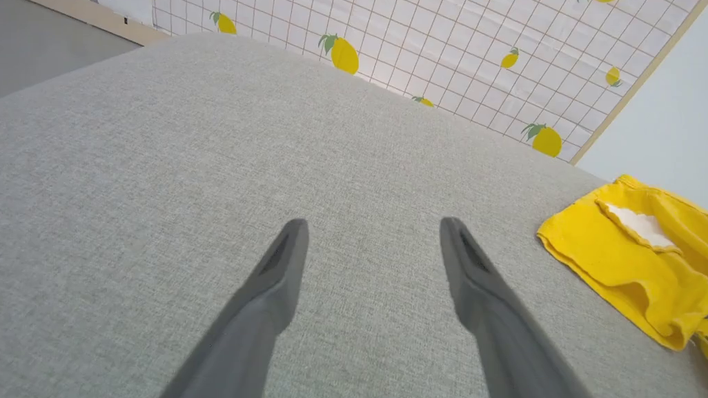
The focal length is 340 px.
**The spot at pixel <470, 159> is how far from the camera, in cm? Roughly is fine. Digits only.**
32

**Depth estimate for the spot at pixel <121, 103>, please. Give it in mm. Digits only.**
252

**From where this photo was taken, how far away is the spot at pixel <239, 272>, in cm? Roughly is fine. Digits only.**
17

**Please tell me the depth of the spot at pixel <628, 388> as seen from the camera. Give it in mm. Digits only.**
176

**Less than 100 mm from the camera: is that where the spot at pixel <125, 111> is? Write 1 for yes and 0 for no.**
0

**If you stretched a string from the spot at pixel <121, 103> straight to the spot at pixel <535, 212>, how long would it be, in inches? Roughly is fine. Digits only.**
13

